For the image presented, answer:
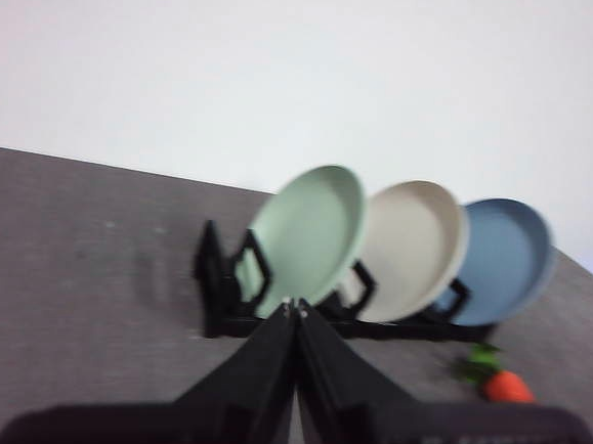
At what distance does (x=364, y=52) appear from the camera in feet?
2.700

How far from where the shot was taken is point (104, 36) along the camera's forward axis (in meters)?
0.703

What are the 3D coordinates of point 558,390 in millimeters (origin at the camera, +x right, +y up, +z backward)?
(336, -216, -601)

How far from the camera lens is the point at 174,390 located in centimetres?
43.8

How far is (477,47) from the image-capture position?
866mm

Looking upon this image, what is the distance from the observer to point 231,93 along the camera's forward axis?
801mm

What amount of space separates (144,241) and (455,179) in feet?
2.241

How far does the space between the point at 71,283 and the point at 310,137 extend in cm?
51.6

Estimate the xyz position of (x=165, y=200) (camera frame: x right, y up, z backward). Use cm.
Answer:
(-21.6, 3.6, -76.6)

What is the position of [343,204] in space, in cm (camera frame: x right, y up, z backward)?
(5.5, 2.1, -54.2)

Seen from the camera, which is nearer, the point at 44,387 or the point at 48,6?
the point at 44,387

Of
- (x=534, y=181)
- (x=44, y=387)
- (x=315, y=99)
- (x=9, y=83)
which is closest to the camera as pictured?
(x=44, y=387)

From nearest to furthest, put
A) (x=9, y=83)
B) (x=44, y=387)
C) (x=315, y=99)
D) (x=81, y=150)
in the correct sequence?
(x=44, y=387) < (x=9, y=83) < (x=81, y=150) < (x=315, y=99)

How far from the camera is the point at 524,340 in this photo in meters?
0.690

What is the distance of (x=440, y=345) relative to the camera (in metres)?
0.608

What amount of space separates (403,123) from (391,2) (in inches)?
8.79

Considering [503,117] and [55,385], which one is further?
[503,117]

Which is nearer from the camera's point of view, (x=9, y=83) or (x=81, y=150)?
(x=9, y=83)

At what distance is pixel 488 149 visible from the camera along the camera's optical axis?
0.993 metres

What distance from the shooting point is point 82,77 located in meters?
0.723

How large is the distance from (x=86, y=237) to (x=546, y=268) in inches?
23.07

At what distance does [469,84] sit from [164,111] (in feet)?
1.886

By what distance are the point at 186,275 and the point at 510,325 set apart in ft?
1.607
